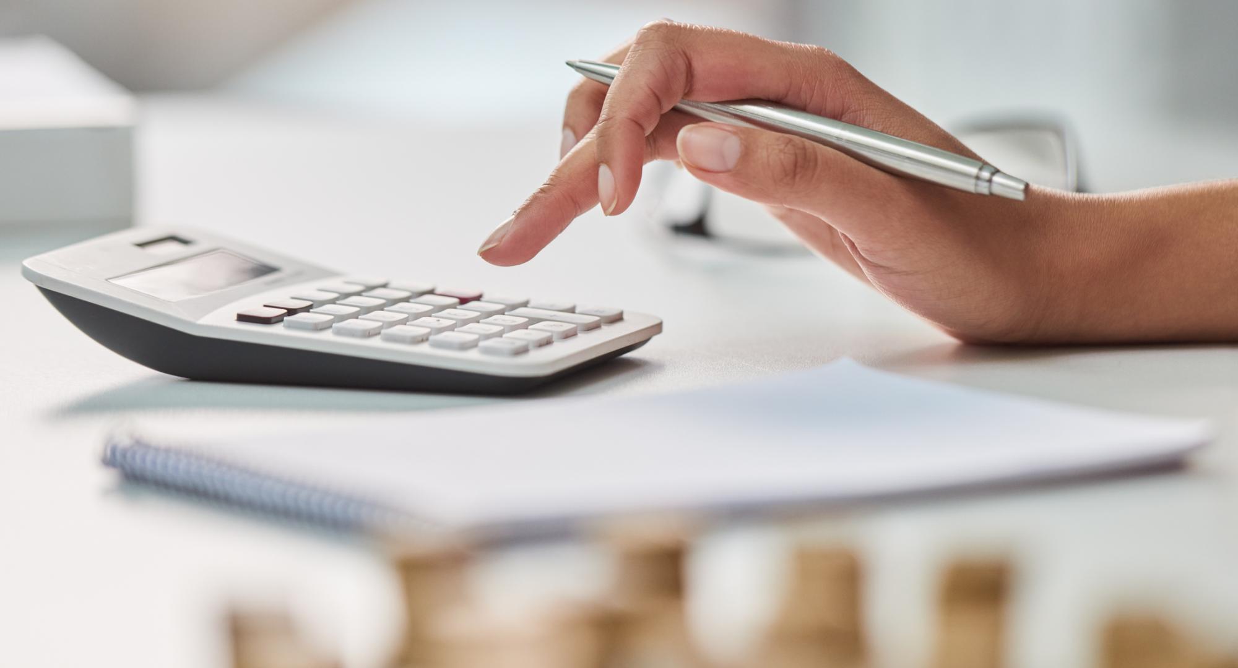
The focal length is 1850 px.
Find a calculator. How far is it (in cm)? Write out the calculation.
Position in the image: (319, 316)
Edges: (22, 272), (646, 341)
Apparent size = sqrt((646 - 22)**2 + (341 - 272)**2) = 628 px
Physical size ~ 18.2 cm
Depth = focal length * physical size / apparent size = 1850 * 18.2 / 628 = 53.6 cm
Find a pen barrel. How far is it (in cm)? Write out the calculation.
Position in the image: (845, 138)
Edges: (571, 64), (1024, 190)
Apparent size = sqrt((1024 - 571)**2 + (190 - 64)**2) = 470 px
Physical size ~ 13.9 cm
Depth = focal length * physical size / apparent size = 1850 * 13.9 / 470 = 54.7 cm
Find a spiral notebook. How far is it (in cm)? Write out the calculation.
Position in the image: (661, 456)
Edges: (111, 464), (1203, 427)
Apparent size = sqrt((1203 - 111)**2 + (464 - 427)**2) = 1093 px
Physical size ~ 25.3 cm
Depth = focal length * physical size / apparent size = 1850 * 25.3 / 1093 = 42.8 cm
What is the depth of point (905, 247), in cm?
55.4
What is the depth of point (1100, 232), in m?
0.585
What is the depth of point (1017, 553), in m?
0.393
